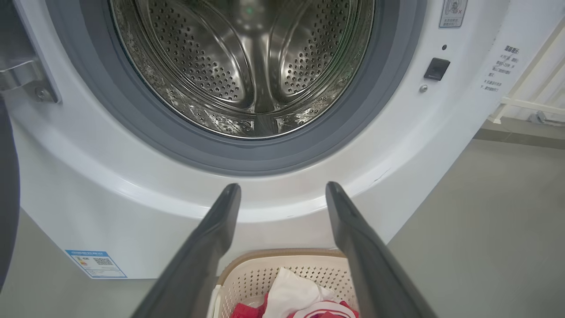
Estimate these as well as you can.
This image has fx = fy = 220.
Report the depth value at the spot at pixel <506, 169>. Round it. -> approx. 1.15 m
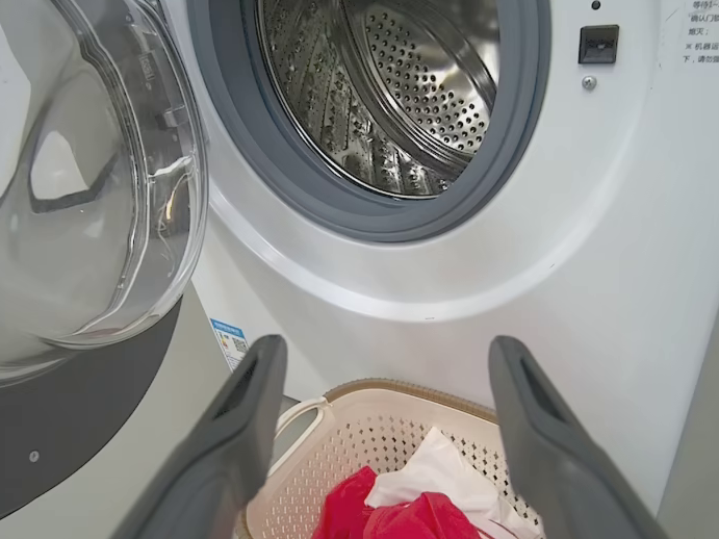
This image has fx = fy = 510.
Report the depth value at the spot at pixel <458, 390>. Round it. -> approx. 0.51 m
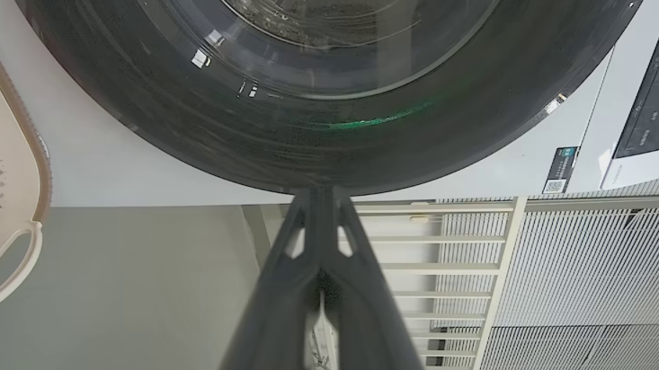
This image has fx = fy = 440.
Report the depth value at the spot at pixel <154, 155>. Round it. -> approx. 0.45 m
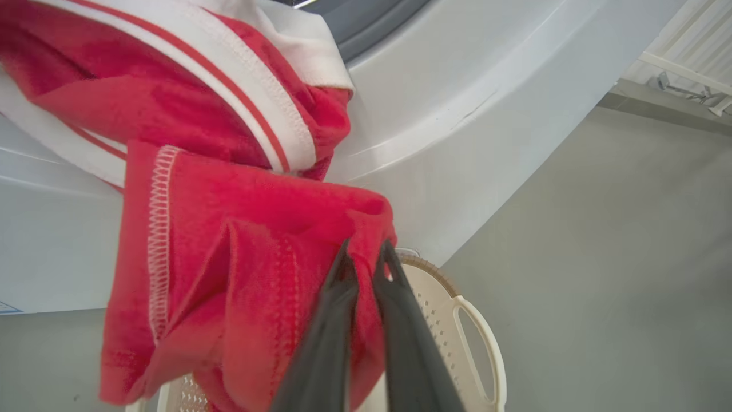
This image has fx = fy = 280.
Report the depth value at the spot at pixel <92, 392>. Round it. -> approx. 0.28 m
